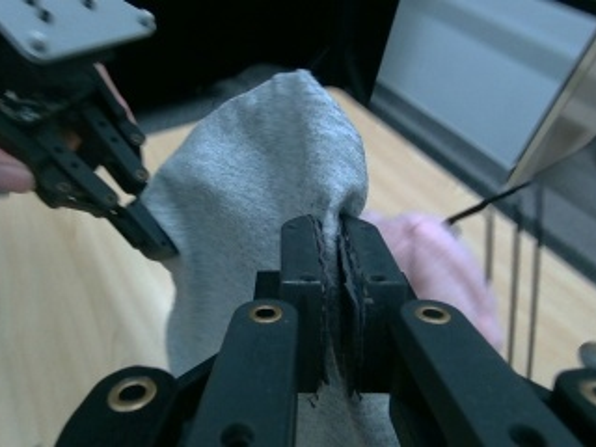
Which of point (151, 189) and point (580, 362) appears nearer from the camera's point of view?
point (151, 189)

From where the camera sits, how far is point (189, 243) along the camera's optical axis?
8.20 inches

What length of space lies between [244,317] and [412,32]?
5.738ft

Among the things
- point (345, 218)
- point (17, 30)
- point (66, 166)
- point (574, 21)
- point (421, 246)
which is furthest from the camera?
point (574, 21)

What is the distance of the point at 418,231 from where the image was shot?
0.730 ft

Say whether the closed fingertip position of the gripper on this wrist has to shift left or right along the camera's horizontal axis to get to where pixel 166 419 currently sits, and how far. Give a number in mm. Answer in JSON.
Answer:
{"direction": "left", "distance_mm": 24}

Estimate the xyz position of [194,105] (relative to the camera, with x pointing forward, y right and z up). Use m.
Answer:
(1.587, -0.408, 0.466)

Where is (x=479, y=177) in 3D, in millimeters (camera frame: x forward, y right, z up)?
(1544, 689, 173)

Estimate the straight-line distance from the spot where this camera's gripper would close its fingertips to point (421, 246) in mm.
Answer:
124

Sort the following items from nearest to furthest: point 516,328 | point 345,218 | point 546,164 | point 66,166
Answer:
point 345,218 < point 66,166 < point 516,328 < point 546,164

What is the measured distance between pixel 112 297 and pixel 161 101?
4.227 ft

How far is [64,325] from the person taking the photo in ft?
1.214

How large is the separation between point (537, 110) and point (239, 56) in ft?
3.399

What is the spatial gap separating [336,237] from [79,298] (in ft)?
1.218

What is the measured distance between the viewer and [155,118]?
1.508 metres

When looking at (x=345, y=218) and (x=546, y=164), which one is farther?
(x=546, y=164)

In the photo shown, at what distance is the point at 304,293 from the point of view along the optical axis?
0.077m

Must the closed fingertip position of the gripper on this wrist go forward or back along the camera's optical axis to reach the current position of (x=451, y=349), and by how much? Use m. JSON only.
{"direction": "back", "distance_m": 0.052}

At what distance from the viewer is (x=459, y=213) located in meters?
0.528

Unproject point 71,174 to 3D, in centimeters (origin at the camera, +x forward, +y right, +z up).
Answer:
(19.8, -11.2, 2.4)

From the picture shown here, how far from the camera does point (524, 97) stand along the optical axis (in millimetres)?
1339

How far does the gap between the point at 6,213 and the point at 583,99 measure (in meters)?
1.476

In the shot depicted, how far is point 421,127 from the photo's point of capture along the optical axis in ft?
5.599

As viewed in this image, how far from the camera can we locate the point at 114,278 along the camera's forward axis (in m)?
0.410

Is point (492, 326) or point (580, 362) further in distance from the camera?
point (580, 362)

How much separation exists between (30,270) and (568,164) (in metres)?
1.870

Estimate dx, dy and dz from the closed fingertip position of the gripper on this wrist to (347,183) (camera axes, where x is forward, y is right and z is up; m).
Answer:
(0.001, 0.007, 0.018)
